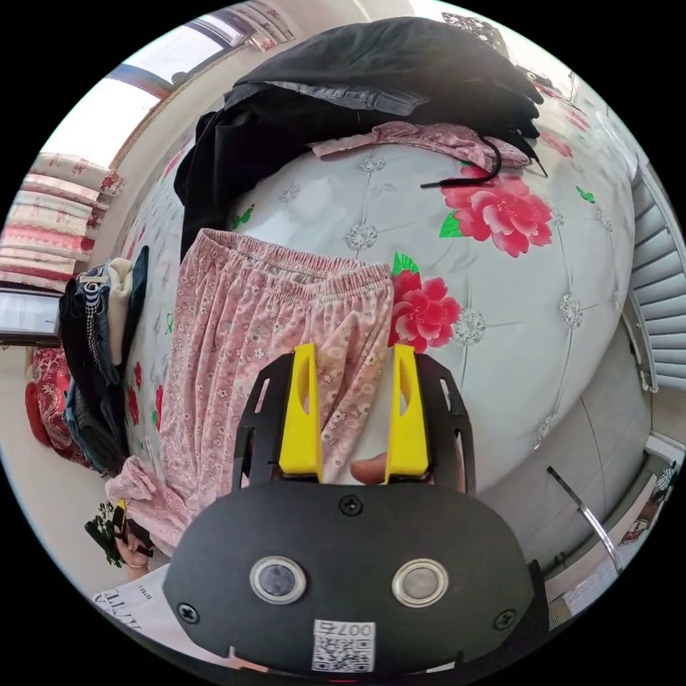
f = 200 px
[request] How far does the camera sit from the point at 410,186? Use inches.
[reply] 10 in.
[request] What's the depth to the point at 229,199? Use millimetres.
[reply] 347 mm.
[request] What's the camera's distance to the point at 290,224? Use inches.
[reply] 13 in.
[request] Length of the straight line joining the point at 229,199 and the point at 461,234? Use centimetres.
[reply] 50 cm.
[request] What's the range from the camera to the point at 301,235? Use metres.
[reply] 0.31 m.
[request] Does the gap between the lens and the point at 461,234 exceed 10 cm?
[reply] Yes.
